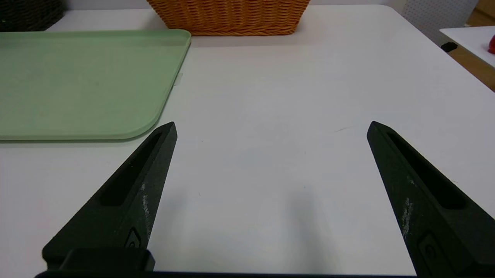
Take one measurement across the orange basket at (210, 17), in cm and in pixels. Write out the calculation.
Actual size: about 23.4 cm
Opposite edges: (161, 17), (300, 17)
Apparent size = 300 - 161 = 139 px
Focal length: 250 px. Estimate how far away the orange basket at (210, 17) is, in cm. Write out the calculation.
Distance from the camera = focal length * actual size / apparent size = 250 * 23.4 / 139 = 42.1 cm
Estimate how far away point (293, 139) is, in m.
0.25
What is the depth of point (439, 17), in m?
1.24
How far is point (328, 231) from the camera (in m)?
0.18
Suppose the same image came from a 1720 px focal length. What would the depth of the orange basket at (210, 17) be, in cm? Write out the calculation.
Distance from the camera = focal length * actual size / apparent size = 1720 * 23.4 / 139 = 289.6 cm
